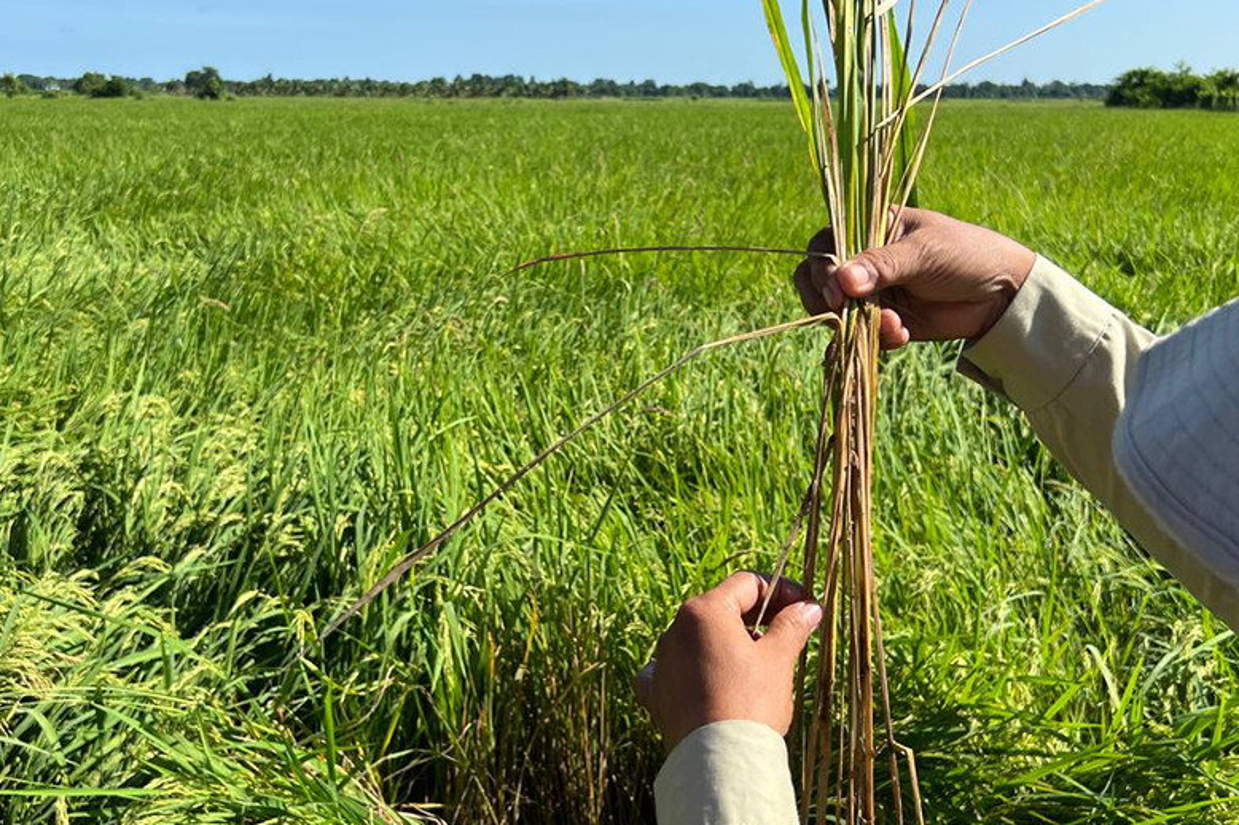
Looking at this photo, is the spot at pixel 867,96 or the shirt cuff near 725,789 farther from where the picture was taken? Answer: the spot at pixel 867,96
how far away is the spot at pixel 690,776 from the camera in this shot
Round it. Spell it out. Answer: one hundred centimetres
So how far is the shirt cuff near 725,789 from the spot at pixel 867,96? Round it. Spell it out. Answer: fifty-three centimetres
